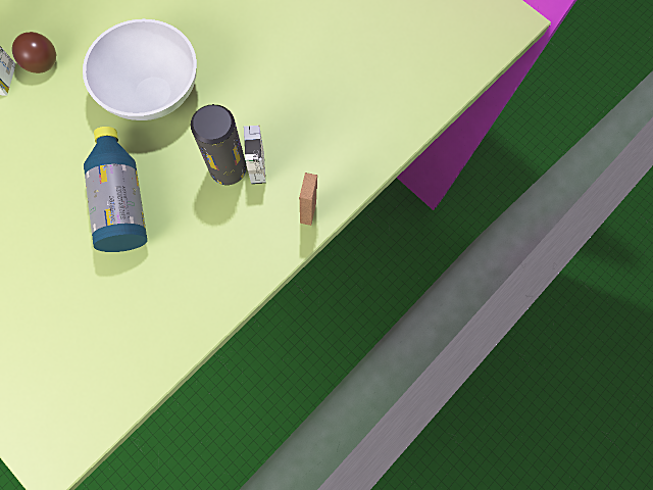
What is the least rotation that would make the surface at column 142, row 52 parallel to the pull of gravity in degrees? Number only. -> 43
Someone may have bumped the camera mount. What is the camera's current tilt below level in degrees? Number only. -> 74
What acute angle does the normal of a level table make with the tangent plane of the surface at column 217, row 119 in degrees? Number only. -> 90
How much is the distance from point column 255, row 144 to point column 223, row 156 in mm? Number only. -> 47
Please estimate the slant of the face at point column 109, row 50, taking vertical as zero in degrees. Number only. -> 27
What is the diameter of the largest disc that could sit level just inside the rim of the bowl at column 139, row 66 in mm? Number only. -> 145
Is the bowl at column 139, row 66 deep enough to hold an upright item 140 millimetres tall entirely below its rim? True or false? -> false
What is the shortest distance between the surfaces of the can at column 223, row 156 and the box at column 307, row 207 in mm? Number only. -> 94
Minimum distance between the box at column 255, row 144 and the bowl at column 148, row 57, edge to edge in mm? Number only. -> 98
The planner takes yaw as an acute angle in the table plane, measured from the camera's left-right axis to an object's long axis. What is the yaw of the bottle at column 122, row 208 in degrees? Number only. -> 77
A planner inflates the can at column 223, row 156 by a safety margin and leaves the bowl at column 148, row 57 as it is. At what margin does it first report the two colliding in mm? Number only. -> 66
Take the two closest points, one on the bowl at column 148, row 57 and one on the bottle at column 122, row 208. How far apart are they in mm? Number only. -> 18
